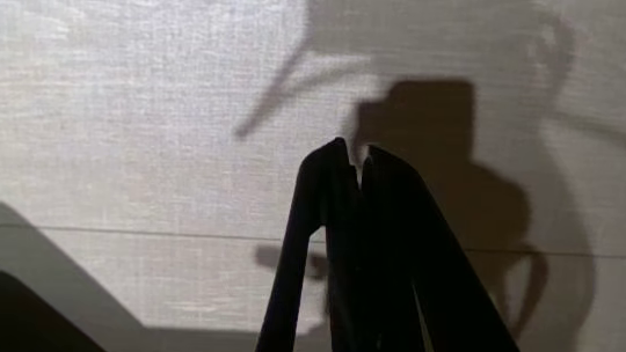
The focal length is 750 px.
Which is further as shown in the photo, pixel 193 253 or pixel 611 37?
pixel 193 253

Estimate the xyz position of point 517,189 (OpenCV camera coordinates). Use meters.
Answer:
(0.130, 0.008, 0.480)

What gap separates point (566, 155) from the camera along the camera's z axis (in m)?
0.473

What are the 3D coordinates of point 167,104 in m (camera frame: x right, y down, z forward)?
(-0.090, -0.044, 0.463)

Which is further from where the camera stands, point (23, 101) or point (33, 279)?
point (33, 279)

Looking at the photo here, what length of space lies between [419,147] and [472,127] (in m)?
0.035

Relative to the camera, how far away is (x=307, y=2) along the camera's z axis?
1.449 feet

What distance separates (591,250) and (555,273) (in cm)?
2.8

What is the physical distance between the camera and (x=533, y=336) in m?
0.518

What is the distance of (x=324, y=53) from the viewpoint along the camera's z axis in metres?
0.452

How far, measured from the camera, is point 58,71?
1.495ft

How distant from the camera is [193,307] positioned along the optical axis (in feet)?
1.679

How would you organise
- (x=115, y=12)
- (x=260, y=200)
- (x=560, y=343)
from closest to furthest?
(x=115, y=12), (x=260, y=200), (x=560, y=343)

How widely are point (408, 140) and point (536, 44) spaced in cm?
9.4

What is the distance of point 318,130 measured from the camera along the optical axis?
1.539 feet

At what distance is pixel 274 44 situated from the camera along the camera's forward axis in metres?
0.450

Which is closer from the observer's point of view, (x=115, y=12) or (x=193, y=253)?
(x=115, y=12)

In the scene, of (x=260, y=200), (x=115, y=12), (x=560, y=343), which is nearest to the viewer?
(x=115, y=12)

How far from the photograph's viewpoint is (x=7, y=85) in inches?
18.05

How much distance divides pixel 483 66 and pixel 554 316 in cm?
18.3

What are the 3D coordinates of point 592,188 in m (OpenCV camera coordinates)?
(0.178, 0.008, 0.480)

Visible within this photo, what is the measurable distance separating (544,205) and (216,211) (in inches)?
8.32

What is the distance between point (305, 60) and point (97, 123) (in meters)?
0.135
